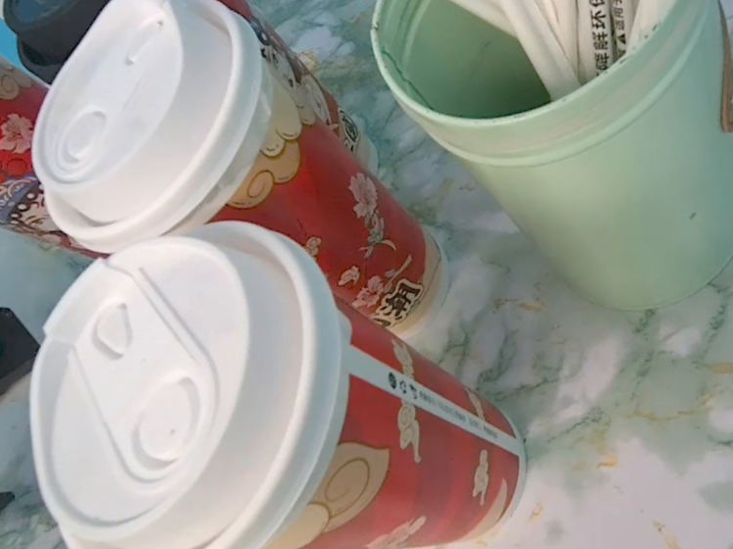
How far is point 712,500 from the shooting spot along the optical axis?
9.51 inches

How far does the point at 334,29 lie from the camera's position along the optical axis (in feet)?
1.511

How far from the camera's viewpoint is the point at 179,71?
0.692ft

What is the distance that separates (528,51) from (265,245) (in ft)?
0.388

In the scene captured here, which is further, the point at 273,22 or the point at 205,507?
the point at 273,22

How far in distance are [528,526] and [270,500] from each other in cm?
16.5

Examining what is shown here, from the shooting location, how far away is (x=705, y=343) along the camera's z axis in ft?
0.858

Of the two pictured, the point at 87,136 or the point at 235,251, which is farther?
the point at 87,136

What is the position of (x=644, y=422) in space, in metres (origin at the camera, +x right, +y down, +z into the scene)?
(0.120, 0.059, 0.266)

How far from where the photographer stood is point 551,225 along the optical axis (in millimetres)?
228

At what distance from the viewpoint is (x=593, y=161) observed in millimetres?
186

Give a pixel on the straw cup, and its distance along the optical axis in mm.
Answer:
(584, 177), 193 mm

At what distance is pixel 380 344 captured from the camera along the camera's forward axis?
19.2 centimetres

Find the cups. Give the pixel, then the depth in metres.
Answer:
[408, 465], 0.192 metres

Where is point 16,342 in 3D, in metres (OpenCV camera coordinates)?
(-0.182, 0.033, 0.399)

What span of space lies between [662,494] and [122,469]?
0.200 m

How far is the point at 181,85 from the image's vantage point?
210 mm

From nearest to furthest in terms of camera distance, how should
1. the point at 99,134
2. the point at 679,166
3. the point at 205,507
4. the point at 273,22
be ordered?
the point at 205,507 < the point at 679,166 < the point at 99,134 < the point at 273,22

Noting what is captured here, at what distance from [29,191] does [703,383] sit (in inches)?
13.69
